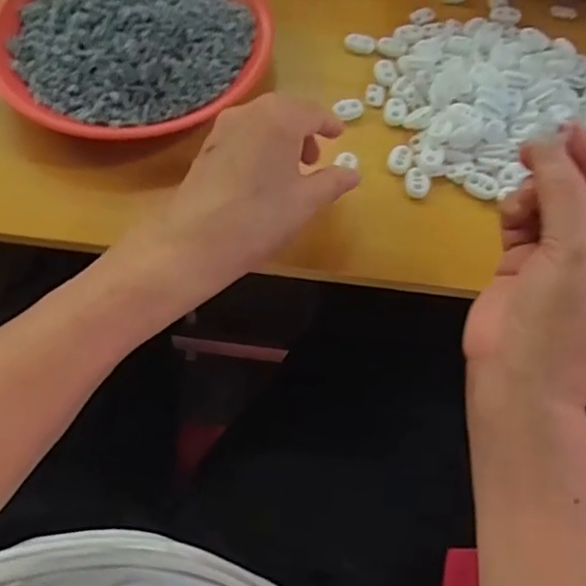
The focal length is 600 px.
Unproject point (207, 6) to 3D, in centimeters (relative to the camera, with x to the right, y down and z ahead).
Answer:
(-6.1, -20.5, 43.0)

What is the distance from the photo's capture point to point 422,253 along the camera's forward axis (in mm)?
370

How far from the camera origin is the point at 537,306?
0.850 ft

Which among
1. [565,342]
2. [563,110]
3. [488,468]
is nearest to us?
[565,342]

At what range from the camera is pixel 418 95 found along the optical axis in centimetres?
42.5

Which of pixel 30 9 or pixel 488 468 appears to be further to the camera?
pixel 30 9

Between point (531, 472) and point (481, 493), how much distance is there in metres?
0.035

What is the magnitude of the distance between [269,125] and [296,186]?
0.034 meters

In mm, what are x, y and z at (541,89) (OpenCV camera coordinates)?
(174, -143, 421)

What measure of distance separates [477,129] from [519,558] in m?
0.260

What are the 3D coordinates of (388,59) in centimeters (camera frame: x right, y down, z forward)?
(7.1, -17.3, 44.6)

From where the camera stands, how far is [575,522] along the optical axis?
0.848ft

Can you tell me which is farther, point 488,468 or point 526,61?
point 526,61

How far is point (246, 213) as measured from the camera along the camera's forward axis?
0.288m

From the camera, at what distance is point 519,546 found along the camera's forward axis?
0.892ft

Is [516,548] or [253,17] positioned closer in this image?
[516,548]

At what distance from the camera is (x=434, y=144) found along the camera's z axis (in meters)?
0.397

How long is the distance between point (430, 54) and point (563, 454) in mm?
309

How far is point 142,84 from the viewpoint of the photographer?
15.93 inches

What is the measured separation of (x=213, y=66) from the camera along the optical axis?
0.412m

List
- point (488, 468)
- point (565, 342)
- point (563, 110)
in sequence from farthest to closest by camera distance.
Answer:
point (563, 110) → point (488, 468) → point (565, 342)

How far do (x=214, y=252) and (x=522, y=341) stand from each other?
14.5 centimetres

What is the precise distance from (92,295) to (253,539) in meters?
0.223
